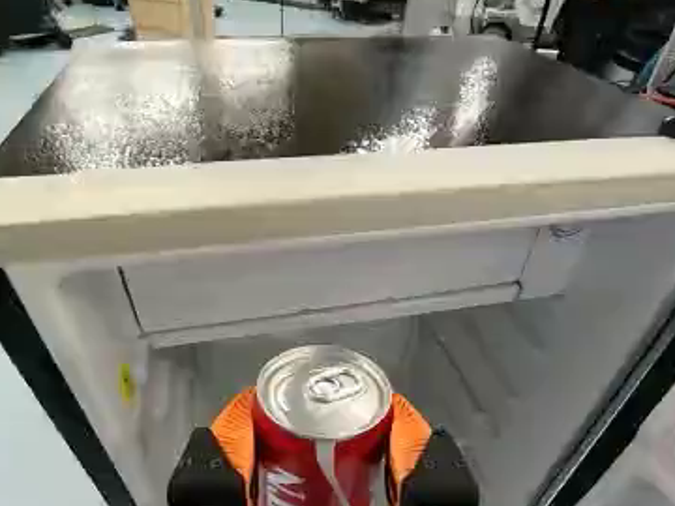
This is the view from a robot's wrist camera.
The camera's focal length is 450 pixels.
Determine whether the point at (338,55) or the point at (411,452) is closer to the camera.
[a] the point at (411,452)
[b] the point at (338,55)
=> a
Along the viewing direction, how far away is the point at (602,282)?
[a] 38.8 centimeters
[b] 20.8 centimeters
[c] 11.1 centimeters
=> a
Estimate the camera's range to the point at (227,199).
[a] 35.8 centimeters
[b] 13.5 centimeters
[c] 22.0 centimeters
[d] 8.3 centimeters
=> c
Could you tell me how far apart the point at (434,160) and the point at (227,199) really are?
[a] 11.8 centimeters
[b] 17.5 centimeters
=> a
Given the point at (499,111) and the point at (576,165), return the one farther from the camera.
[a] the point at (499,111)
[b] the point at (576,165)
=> a
